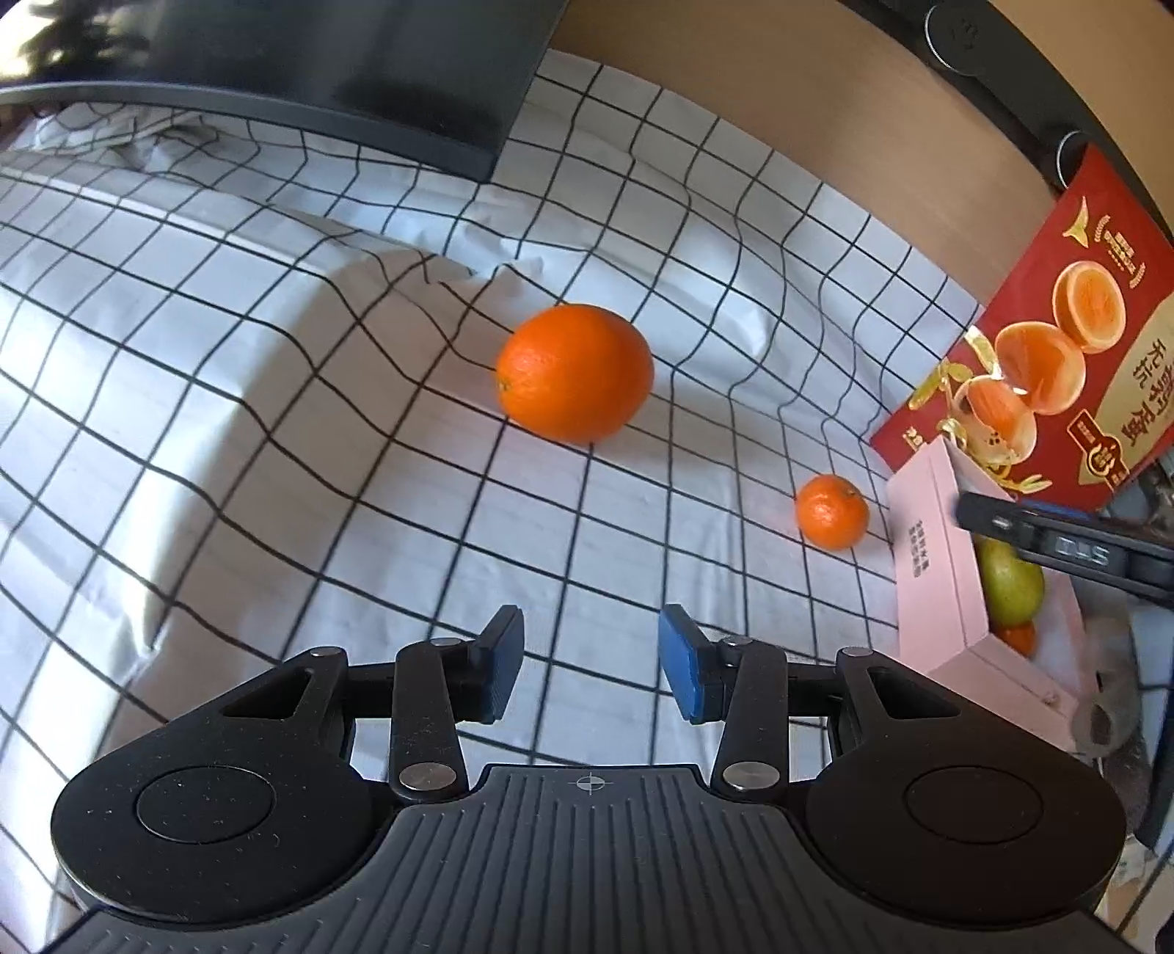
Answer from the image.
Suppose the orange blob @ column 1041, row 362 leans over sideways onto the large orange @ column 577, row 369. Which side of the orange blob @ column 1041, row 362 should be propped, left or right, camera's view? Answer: left
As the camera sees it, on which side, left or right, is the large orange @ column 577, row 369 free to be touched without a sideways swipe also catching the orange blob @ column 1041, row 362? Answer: left
